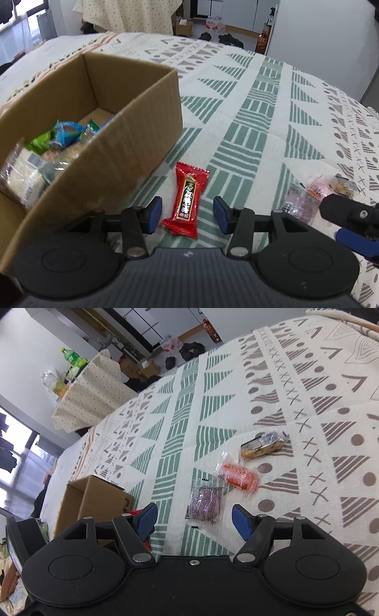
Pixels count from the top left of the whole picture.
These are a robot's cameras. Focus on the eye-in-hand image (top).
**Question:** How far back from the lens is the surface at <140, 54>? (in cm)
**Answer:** 40.6 cm or so.

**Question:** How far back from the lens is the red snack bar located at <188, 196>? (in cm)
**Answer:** 15.3 cm or so.

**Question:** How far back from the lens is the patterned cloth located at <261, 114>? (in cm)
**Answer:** 25.2 cm or so.

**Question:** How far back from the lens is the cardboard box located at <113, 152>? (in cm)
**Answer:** 10.6 cm or so.

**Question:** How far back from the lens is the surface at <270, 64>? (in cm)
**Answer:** 37.4 cm or so.

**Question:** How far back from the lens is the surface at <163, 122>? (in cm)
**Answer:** 14.5 cm or so.

